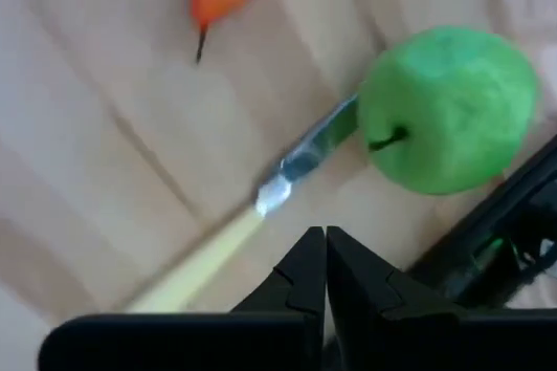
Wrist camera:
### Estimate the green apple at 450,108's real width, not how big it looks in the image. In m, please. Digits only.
0.071

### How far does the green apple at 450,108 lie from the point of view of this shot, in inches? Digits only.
5.2

